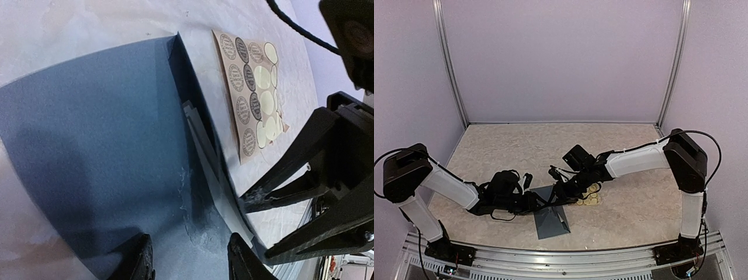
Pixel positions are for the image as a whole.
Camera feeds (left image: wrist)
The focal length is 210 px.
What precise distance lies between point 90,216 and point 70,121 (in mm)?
41

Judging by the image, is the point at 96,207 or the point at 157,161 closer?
the point at 96,207

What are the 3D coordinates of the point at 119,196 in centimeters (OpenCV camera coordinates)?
(-3.1, 2.6, 8.8)

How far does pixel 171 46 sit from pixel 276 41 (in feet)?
0.769

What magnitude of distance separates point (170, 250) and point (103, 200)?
0.166 feet

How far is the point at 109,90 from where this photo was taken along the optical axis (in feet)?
0.289

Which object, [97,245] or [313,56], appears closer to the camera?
[97,245]

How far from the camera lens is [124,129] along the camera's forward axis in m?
0.093

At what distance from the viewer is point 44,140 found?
66mm

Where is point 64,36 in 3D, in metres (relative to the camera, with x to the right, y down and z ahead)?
(-0.054, -0.046, 0.072)

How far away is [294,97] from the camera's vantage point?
12.36 inches

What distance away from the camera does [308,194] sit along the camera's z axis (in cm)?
11.9

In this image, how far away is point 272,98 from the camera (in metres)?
0.221

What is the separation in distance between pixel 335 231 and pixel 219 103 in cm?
11.2

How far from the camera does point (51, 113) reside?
0.069 m

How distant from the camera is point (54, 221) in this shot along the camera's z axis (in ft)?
0.215

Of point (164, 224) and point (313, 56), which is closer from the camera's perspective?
point (164, 224)

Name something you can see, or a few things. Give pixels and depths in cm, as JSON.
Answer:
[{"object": "tan sheet", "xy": [218, 42], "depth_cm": 15.2}]
